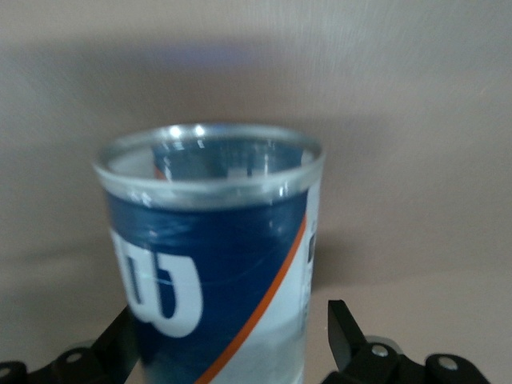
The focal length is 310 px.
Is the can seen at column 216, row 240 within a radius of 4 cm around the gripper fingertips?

No

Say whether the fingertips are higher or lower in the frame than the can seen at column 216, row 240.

Lower

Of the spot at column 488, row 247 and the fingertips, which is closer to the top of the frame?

The spot at column 488, row 247

